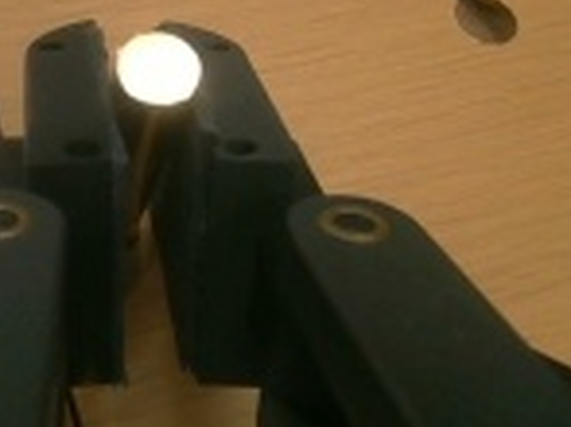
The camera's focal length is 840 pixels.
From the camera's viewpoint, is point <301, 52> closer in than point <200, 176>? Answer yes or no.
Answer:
No
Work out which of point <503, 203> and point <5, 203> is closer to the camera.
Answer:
It's point <5, 203>.
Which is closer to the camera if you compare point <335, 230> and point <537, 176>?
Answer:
Point <335, 230>, it seems.
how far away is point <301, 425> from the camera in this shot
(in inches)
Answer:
I'd say 3.2 inches.
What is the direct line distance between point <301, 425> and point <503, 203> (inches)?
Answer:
Roughly 2.2 inches in a straight line.
